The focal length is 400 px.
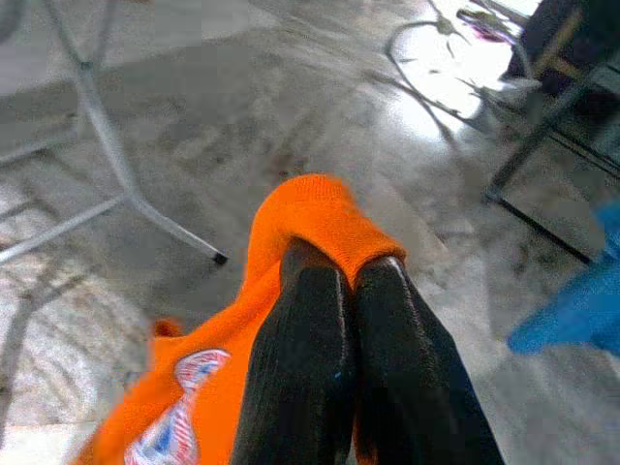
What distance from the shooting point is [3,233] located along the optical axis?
83.5cm

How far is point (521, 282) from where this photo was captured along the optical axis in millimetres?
1170

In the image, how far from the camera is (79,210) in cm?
91.4

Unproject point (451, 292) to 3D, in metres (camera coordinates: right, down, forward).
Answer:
(0.375, 0.163, 1.072)

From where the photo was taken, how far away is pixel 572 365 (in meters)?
1.030

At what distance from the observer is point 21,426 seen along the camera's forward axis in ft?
2.159

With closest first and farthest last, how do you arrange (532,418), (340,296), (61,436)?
(340,296)
(61,436)
(532,418)

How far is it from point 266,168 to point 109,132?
496 mm

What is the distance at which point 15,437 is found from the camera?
648 millimetres

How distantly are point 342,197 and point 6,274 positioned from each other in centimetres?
94.1

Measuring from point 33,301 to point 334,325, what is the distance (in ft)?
3.003

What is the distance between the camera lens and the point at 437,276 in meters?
1.091

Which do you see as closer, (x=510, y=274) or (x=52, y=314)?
(x=52, y=314)

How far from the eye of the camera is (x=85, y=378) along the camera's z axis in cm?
72.3

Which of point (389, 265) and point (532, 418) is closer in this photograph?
point (389, 265)

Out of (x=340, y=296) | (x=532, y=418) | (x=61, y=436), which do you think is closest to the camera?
(x=340, y=296)

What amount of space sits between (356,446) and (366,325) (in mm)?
20

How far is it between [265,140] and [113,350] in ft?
2.458

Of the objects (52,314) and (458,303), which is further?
(458,303)

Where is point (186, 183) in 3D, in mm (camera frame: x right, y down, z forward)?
(-341, -131, 1050)

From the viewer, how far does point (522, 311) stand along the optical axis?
1099 mm

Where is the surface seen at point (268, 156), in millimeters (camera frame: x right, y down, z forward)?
(-139, -233, 1207)

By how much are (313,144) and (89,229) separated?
0.712 m
